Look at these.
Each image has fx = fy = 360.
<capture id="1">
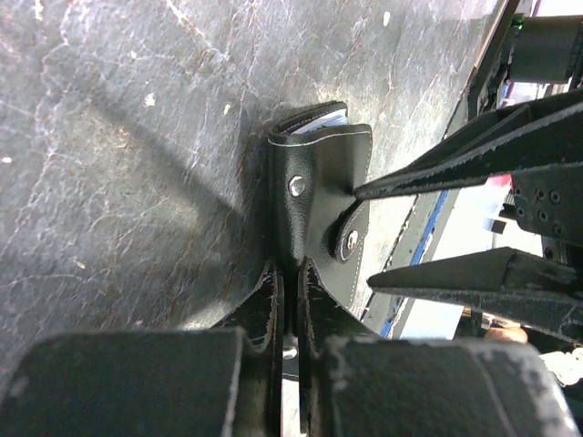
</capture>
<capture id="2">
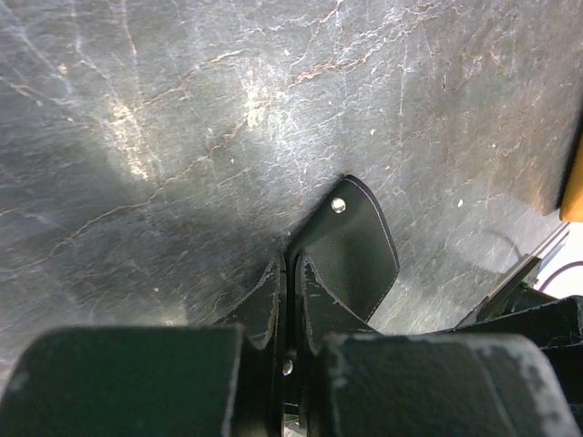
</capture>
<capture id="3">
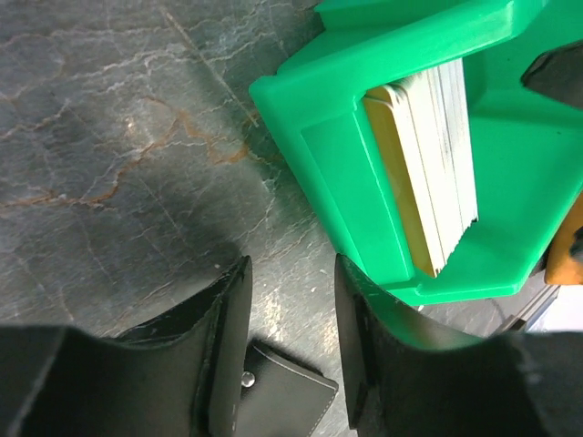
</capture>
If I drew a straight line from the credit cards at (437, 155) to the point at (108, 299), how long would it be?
Around 12 cm, point to point.
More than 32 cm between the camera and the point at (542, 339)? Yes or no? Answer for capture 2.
no
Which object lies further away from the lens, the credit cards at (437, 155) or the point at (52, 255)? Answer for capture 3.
The credit cards at (437, 155) sits farther back.
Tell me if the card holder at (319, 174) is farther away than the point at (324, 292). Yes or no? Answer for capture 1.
yes
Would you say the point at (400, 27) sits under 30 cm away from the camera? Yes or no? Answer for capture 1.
yes
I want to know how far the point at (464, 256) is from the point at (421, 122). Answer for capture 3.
Straight line: 7 cm.
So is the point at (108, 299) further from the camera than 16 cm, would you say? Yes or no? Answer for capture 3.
no
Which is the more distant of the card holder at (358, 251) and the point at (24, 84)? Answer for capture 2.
Farther: the card holder at (358, 251)
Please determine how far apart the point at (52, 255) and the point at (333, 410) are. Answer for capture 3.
About 21 cm apart.
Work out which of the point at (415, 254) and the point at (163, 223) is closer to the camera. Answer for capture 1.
Closer: the point at (163, 223)
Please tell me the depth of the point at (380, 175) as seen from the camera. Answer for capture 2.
It's about 19 cm away.
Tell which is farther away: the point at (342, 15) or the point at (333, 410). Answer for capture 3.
That's the point at (333, 410).
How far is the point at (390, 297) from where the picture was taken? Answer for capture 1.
30 cm.
